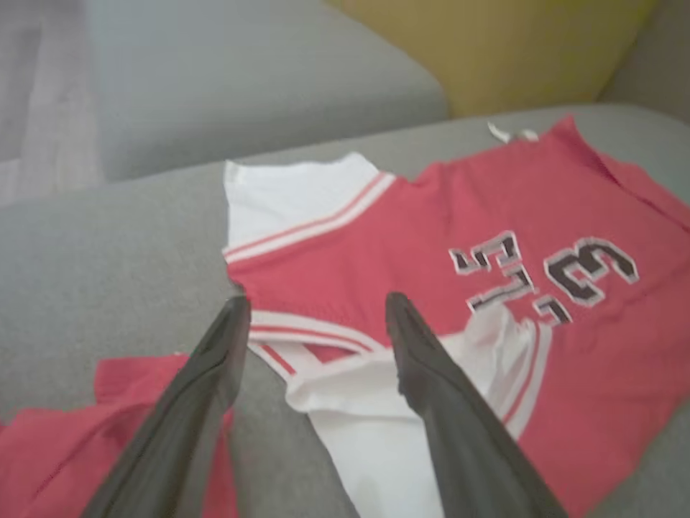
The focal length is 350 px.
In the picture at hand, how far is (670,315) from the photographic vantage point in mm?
236

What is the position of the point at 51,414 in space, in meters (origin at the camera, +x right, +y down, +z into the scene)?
(-0.101, 0.053, 0.107)

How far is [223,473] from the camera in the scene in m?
0.15

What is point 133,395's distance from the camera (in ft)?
0.46

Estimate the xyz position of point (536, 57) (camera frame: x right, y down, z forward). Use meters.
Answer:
(0.302, -0.318, 0.582)

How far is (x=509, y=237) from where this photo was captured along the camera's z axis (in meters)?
0.28

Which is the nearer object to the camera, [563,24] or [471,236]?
[471,236]

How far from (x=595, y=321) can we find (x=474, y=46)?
55.5 centimetres

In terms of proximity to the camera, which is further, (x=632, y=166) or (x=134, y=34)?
(x=134, y=34)

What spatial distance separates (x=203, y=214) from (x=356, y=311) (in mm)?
148

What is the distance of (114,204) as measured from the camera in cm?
27.5

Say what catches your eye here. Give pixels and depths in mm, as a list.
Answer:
- jersey (503,208): 300 mm
- yellow cushion (489,50): 599 mm

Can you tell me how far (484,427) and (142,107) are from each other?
1.741 ft

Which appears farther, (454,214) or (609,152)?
(609,152)

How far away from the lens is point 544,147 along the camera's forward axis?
0.39 metres

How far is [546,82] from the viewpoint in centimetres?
62.0

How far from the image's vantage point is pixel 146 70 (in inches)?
19.21

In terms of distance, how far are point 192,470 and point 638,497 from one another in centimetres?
22.9
